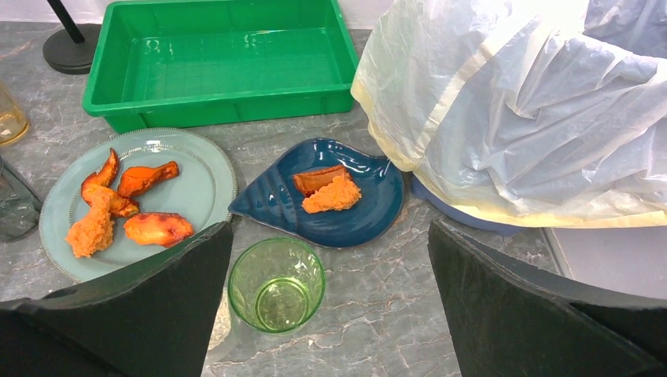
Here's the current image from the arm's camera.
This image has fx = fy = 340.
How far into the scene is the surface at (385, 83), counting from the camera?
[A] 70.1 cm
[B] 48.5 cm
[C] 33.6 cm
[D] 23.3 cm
[C]
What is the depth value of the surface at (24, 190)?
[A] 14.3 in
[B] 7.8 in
[A]
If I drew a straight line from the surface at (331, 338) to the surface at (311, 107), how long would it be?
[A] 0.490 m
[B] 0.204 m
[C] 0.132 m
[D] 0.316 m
[D]
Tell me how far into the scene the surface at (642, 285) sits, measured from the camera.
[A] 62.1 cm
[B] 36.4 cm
[B]
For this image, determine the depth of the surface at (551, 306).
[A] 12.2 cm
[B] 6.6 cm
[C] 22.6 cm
[B]
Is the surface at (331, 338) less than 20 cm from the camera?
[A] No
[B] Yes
[A]
